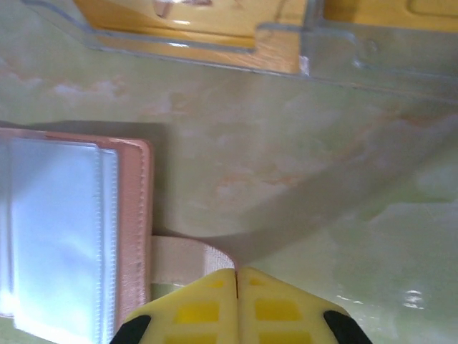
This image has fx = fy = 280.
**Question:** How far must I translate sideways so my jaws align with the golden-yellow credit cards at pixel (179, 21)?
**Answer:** 19 millimetres left

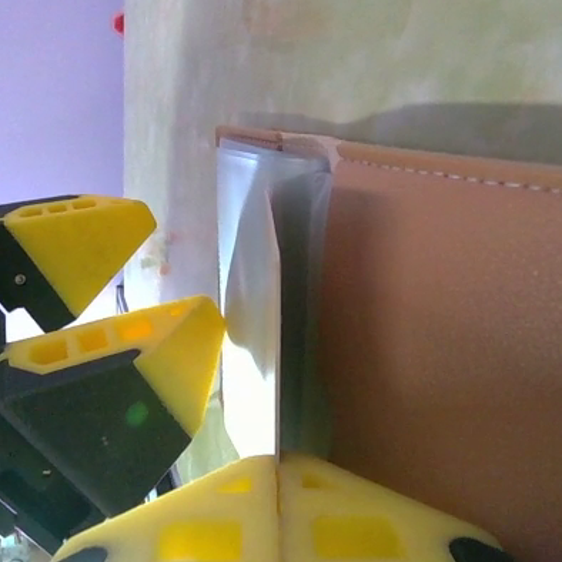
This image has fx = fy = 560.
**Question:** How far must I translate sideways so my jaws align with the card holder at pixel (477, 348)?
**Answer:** 26 millimetres right

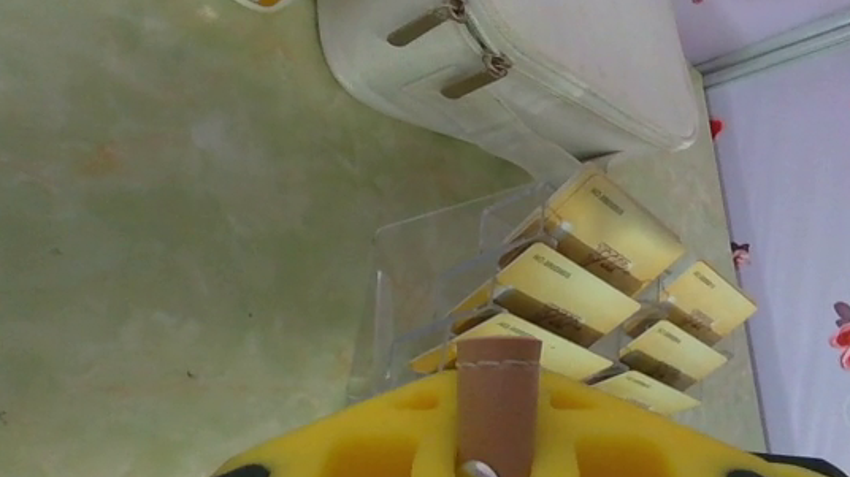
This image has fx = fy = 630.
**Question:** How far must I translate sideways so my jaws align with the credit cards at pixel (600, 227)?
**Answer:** 44 millimetres right

